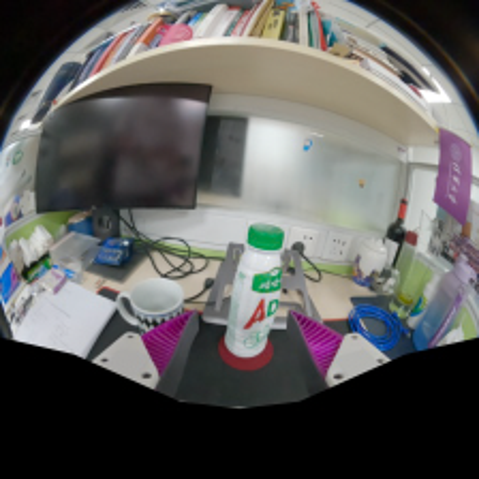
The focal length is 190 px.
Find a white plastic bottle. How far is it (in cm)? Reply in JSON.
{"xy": [257, 287], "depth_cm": 17.5}
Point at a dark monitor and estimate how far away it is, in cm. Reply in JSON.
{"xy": [137, 146], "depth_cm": 35.5}
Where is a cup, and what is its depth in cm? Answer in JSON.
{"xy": [152, 302], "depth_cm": 25.6}
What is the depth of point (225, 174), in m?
0.484
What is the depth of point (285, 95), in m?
0.342
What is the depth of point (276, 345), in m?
0.273
